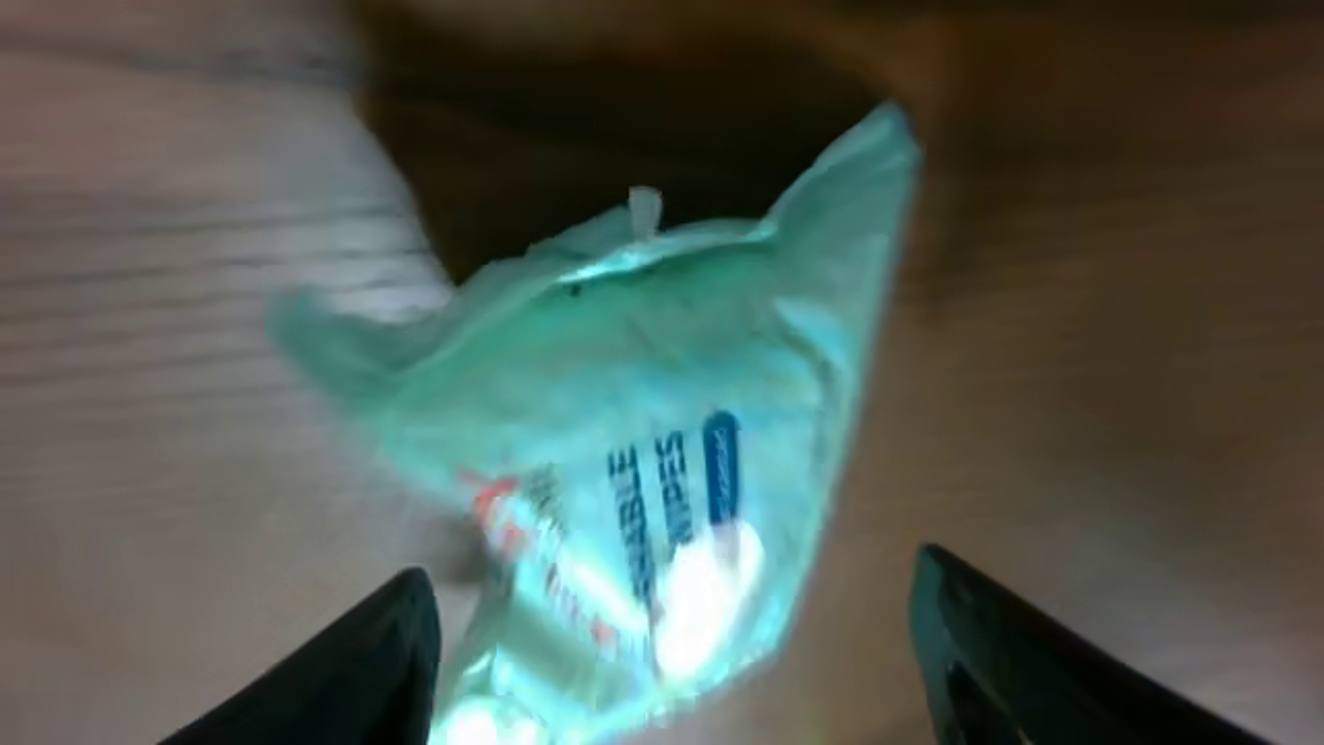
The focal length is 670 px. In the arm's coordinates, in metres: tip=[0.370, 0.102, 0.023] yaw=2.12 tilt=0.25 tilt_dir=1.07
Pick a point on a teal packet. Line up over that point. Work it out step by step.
Teal packet: at (613, 406)
Going straight down, the gripper lands at: (654, 616)
Gap right in the image ≈ -0.004 m
Gap up in the image ≈ 0.032 m
Image right, in the arm's axes = (cos(yaw), sin(yaw)) = (cos(2.12), sin(2.12)) = (-0.522, 0.853)
Image up, in the arm's axes = (-sin(yaw), cos(yaw)) = (-0.853, -0.522)
Move = gap right × image right + gap up × image up = -0.004 × (-0.522, 0.853) + 0.032 × (-0.853, -0.522) = (-0.025, -0.020) m
Goal = tip + move = (0.370, 0.102) + (-0.025, -0.020) = (0.345, 0.082) m
Distance to move = √((-0.025)² + (-0.020)²) = 0.032 m
Lined up already (within 0.02 m)? 0.032 ≥ 0.02, so no
